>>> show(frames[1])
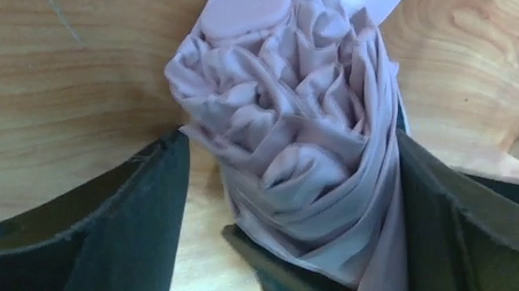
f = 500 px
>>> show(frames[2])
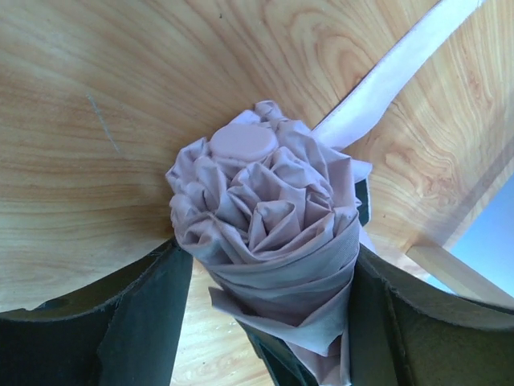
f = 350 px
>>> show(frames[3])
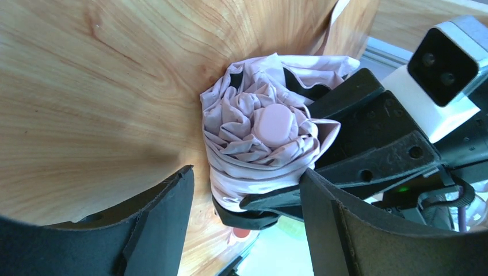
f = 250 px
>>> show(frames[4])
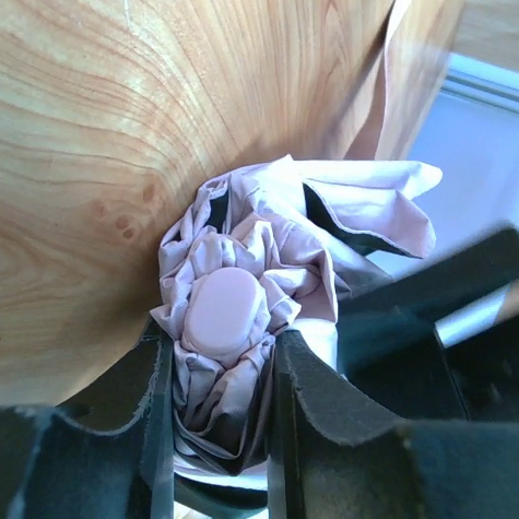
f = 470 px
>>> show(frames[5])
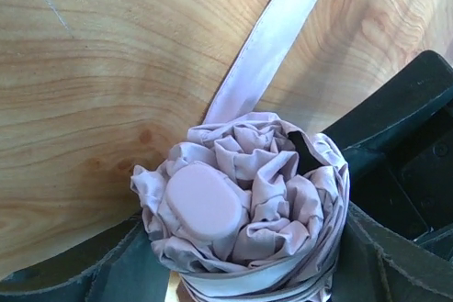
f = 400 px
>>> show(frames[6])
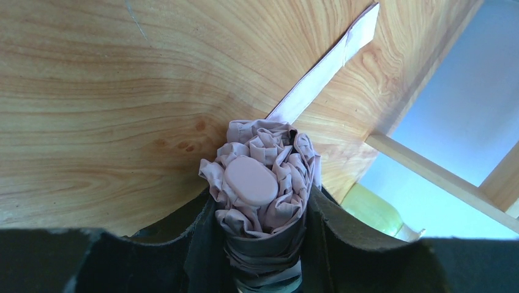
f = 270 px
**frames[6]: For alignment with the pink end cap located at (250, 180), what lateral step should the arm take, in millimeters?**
left: 4mm

